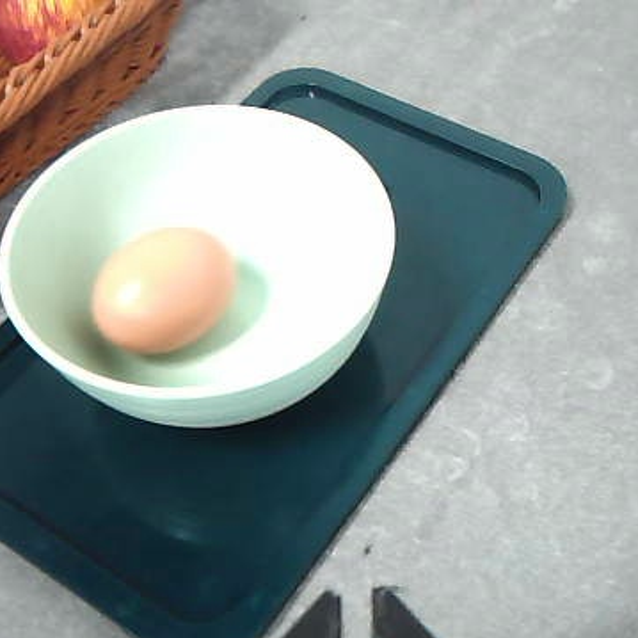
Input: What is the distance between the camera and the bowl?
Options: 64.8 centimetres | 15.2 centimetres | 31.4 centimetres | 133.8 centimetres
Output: 31.4 centimetres
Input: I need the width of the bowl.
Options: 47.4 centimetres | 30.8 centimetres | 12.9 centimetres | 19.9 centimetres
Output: 12.9 centimetres
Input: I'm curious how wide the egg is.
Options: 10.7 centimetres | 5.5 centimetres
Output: 5.5 centimetres
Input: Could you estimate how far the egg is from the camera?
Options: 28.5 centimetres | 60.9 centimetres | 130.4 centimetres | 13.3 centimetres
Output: 28.5 centimetres
